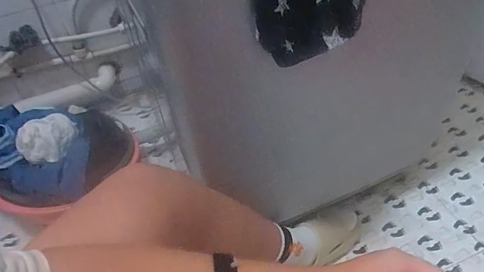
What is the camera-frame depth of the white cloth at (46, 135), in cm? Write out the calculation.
Edges: (16, 134), (77, 134)
Actual size parallel to the image plane ≈ 13.3 cm
Size in pixels = 77 − 16 = 61 px
Focal length ≈ 380 px
Depth = focal length × actual size / size in pixels = 380 × 13.3 / 61 = 82.9 cm
